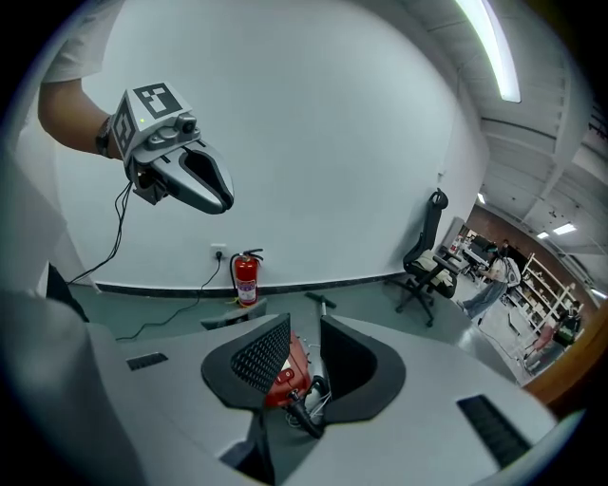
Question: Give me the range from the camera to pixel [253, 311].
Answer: 52.6 centimeters.

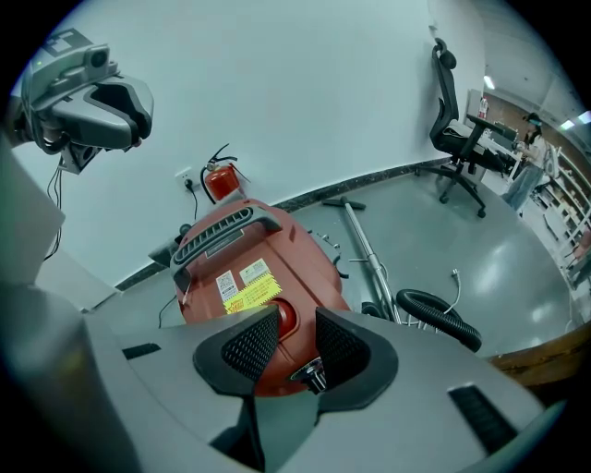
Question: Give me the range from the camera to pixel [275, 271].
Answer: 14.4 centimeters.

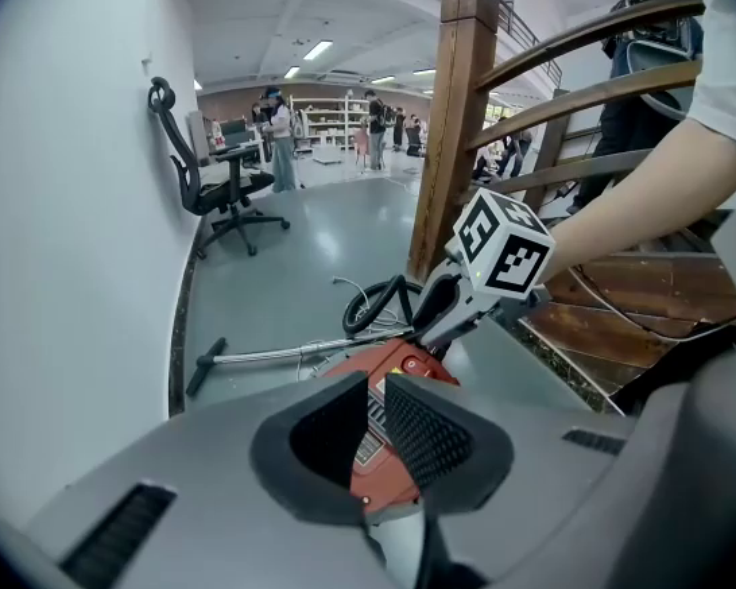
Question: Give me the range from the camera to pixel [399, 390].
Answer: 9.4 centimeters.

